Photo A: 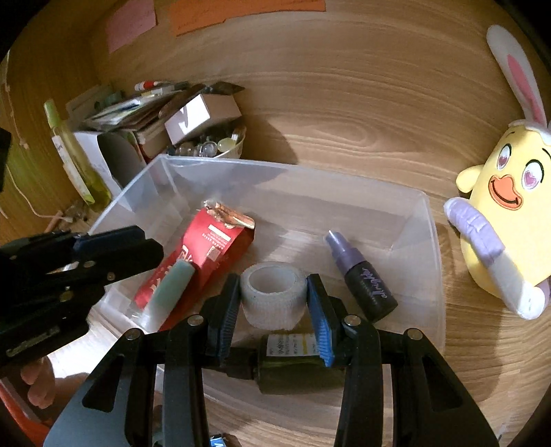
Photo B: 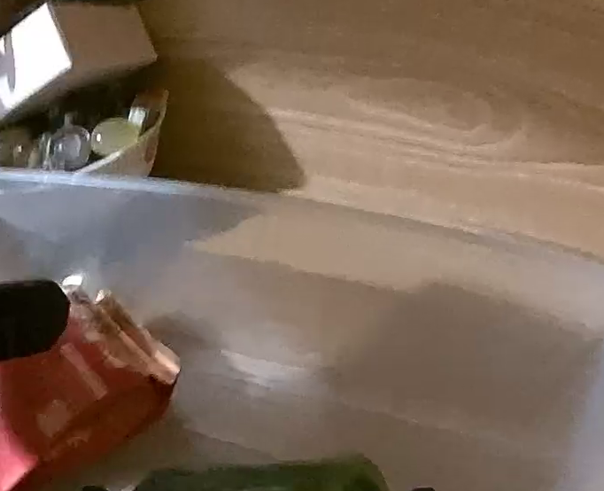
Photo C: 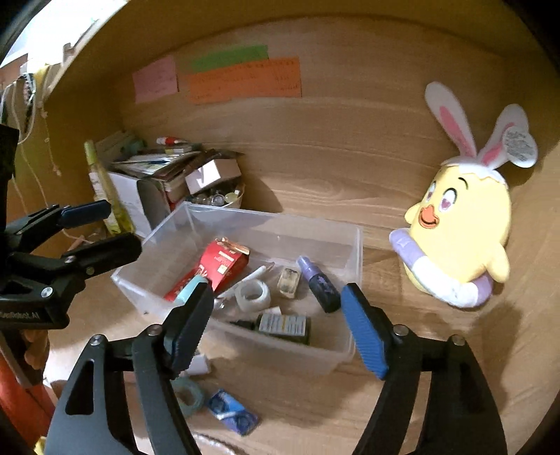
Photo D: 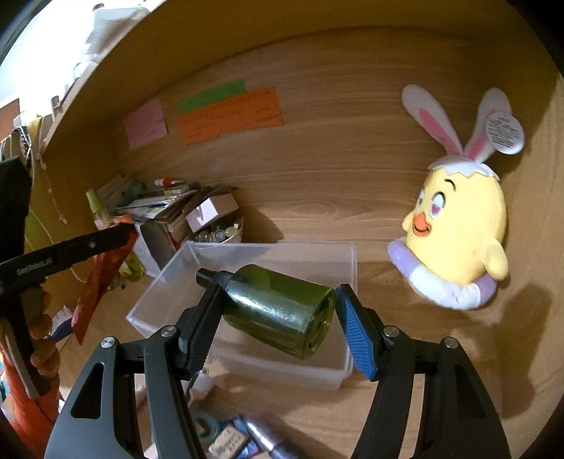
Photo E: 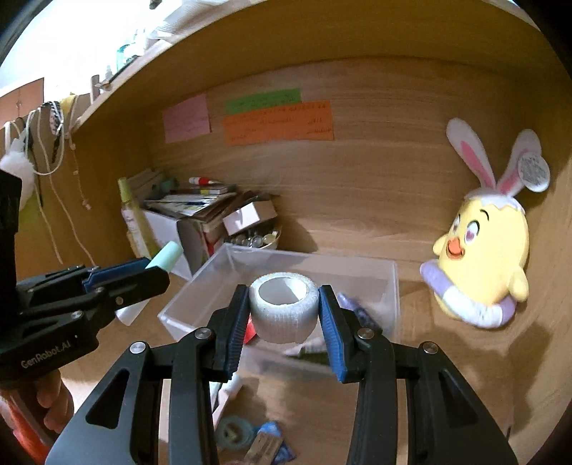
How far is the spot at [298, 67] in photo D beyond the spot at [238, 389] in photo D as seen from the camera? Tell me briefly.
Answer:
4.3 cm behind.
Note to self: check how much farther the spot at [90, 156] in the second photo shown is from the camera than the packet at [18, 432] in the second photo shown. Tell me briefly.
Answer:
8.1 cm more distance.
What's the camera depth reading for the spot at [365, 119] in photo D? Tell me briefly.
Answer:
It's roughly 25.7 cm from the lens.
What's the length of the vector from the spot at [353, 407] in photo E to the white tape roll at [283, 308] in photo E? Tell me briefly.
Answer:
Best guess: 17.9 cm.
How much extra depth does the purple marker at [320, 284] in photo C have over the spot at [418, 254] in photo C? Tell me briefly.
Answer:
The purple marker at [320, 284] in photo C is 4.4 cm farther back.
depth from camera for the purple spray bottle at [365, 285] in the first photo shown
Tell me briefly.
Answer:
14.0 cm, roughly.
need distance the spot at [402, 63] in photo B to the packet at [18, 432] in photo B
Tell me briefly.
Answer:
Around 21.6 cm.
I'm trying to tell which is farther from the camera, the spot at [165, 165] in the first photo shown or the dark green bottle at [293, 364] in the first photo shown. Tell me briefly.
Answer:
Probably the spot at [165, 165] in the first photo shown.
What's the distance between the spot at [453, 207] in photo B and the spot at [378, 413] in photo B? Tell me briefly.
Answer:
12.6 cm or so.
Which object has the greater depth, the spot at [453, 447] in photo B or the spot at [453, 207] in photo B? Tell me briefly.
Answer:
That would be the spot at [453, 207] in photo B.
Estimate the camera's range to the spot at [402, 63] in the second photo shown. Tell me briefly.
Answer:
The depth is 24.0 cm.
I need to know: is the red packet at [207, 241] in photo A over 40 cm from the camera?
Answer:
No
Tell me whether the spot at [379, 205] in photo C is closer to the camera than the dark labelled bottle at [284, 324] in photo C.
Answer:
No
